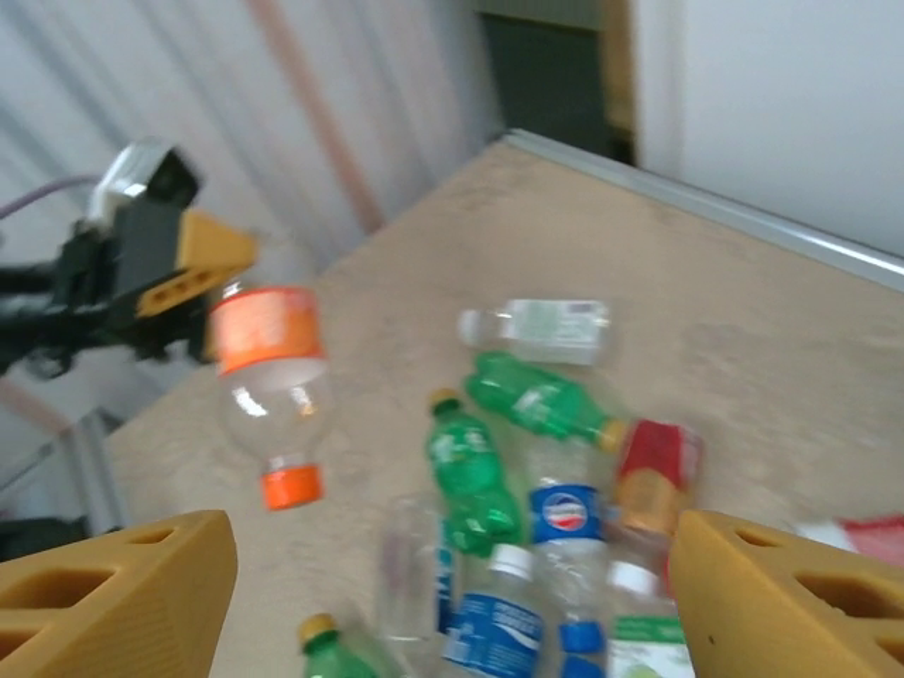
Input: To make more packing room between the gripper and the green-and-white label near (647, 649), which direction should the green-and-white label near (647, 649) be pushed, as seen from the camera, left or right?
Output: right
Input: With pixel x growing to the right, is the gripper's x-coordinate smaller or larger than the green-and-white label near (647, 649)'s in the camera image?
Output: smaller
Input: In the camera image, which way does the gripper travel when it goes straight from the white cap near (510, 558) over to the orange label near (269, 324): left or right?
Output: left
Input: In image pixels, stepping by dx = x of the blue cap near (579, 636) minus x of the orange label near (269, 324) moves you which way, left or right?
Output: right
